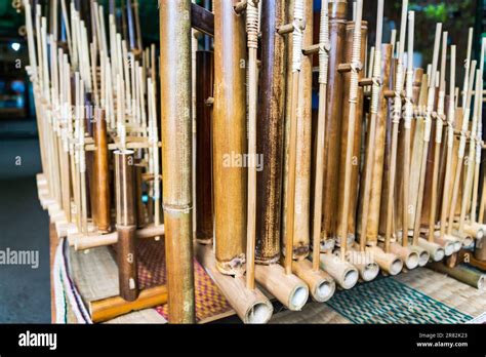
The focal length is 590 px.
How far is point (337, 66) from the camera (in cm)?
97.9
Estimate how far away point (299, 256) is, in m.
0.955
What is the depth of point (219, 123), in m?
0.887
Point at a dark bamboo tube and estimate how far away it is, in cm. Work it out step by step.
Location: (357, 130)
Edge pixels: (349, 233), (353, 22)
Span in pixels = sqrt((353 - 349)^2 + (233 - 22)^2) = 211 px
Physical span ≈ 36.0 cm
Distance from the camera = focal length * physical span / span in pixels = 590 * 36.0 / 211 = 100.7 cm
